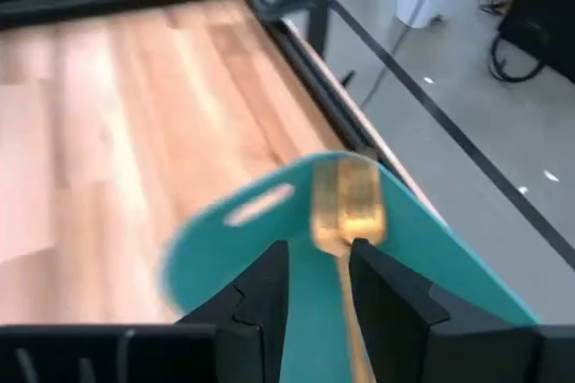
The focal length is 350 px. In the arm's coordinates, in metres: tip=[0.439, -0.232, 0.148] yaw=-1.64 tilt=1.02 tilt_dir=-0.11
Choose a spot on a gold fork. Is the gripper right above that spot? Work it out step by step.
Gold fork: at (346, 212)
Where the gripper would land: (294, 357)
Offset right in the image ≈ 0.028 m
Offset up in the image ≈ 0.070 m
Image right, in the arm's axes = (cos(yaw), sin(yaw)) = (cos(-1.64), sin(-1.64)) = (-0.069, -0.998)
Image up, in the arm's axes = (-sin(yaw), cos(yaw)) = (0.998, -0.069)
Move = offset right * image right + offset up * image up = 0.028 * (-0.069, -0.998) + 0.070 * (0.998, -0.069) = (0.068, -0.033) m
Target = tip + move = (0.439, -0.232) + (0.068, -0.033) = (0.507, -0.265) m
Distance to move = sqrt(0.068^2 + (-0.033)^2) = 0.076 m
Lined up (within 0.02 m)? 0.076 >= 0.02, so no
